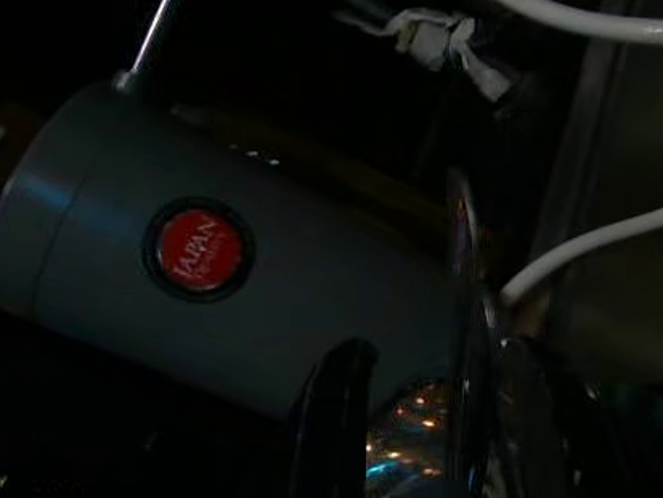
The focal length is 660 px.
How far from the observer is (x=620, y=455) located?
75 millimetres

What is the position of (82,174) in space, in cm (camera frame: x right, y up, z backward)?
(-10.7, 3.2, -29.4)

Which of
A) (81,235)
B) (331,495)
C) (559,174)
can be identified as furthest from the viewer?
(559,174)

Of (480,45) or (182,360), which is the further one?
(480,45)

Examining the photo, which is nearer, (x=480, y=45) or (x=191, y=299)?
(x=191, y=299)

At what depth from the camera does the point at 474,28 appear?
1.441 ft

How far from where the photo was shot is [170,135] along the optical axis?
1.039 feet

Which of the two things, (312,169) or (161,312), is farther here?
(312,169)

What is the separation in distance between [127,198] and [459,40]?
10.42 inches

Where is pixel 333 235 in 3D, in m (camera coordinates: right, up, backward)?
(0.001, 0.007, -0.317)

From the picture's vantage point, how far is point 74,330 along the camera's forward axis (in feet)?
1.037

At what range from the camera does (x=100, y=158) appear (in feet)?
0.975

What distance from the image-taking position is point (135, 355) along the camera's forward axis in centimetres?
32.1

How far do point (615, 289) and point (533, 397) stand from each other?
0.289 m

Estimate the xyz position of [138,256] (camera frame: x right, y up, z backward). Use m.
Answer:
(-0.084, -0.003, -0.295)

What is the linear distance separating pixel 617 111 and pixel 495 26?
10.6 centimetres

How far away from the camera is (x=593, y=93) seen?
0.409 meters

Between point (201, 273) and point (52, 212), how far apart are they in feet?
0.221

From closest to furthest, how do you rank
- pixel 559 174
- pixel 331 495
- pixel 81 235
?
pixel 331 495
pixel 81 235
pixel 559 174

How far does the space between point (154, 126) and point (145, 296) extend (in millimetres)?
81

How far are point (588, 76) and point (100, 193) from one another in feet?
1.019

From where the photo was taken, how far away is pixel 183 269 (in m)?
0.296

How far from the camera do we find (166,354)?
31.2 centimetres
